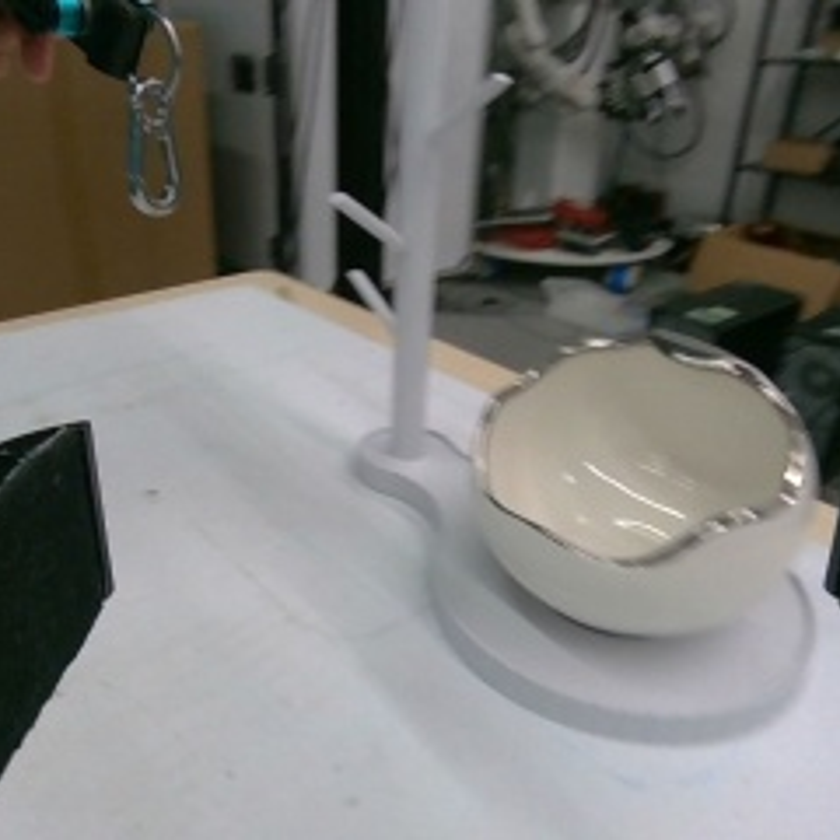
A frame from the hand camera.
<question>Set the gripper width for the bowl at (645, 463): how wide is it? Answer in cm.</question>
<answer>~12.4 centimeters</answer>
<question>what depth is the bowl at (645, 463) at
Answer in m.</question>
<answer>~0.358 meters</answer>
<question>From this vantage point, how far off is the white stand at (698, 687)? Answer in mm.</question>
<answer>~289 millimeters</answer>
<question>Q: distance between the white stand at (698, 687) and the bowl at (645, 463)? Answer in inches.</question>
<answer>~4.2 inches</answer>
